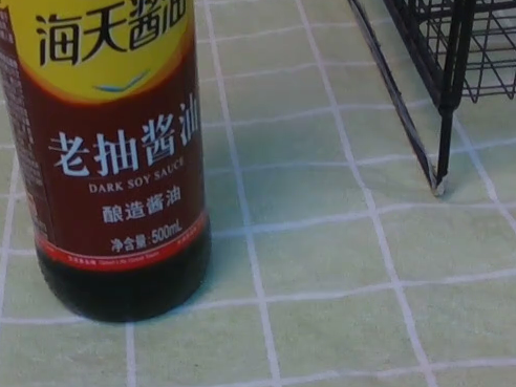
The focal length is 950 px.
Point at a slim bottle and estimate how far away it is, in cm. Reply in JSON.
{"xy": [109, 121], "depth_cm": 27.9}
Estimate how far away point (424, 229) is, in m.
0.366
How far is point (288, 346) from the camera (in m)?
0.326
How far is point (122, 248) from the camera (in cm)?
31.6
